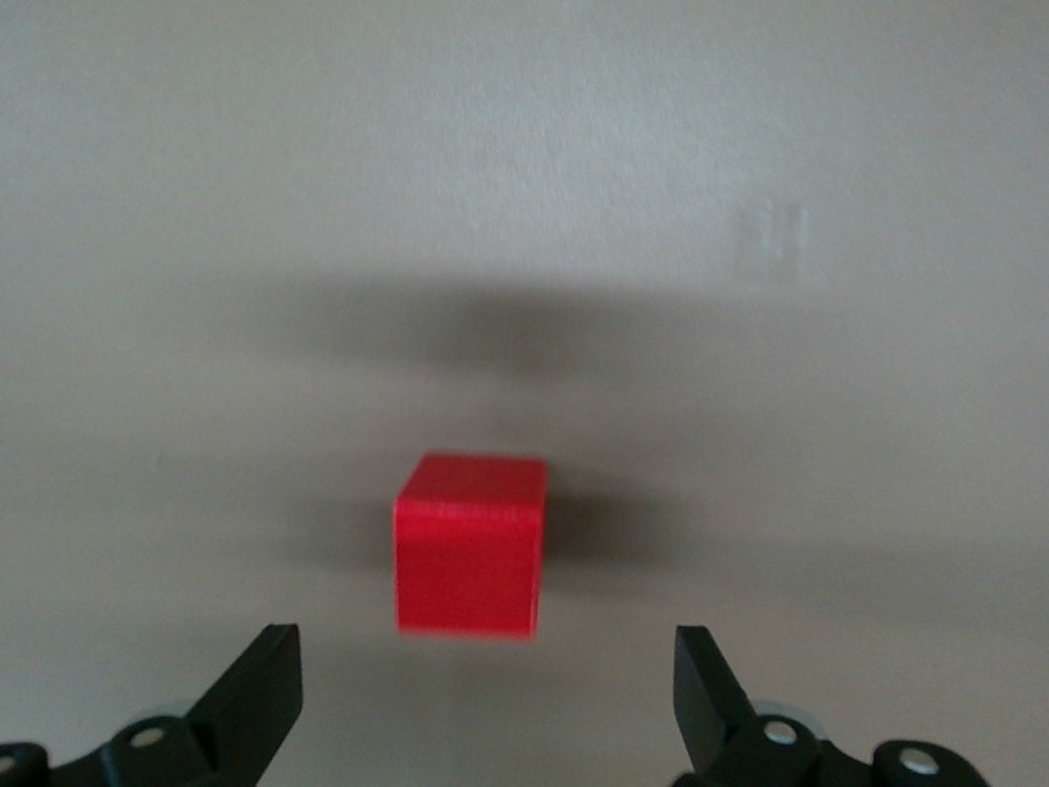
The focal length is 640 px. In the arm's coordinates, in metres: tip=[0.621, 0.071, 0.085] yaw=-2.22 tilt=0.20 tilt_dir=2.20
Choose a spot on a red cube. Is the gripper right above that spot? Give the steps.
Red cube: pixel (469, 546)
Where the gripper would land: (506, 548)
Gap right in the picture ≈ -0.012 m
Gap up in the picture ≈ 0.001 m
Picture right, in the arm's axes = (cos(yaw), sin(yaw)) = (cos(-2.22), sin(-2.22)) = (-0.605, -0.797)
Picture up, in the arm's axes = (-sin(yaw), cos(yaw)) = (0.797, -0.605)
Move = gap right × picture right + gap up × picture up = -0.012 × (-0.605, -0.797) + 0.001 × (0.797, -0.605) = (0.008, 0.009) m
New position = tip + move = (0.621, 0.071) + (0.008, 0.009) = (0.629, 0.080) m
Length of the move = √(0.008² + 0.009²) = 0.012 m
Lined up (within 0.02 m)? 0.012 < 0.02, so yes
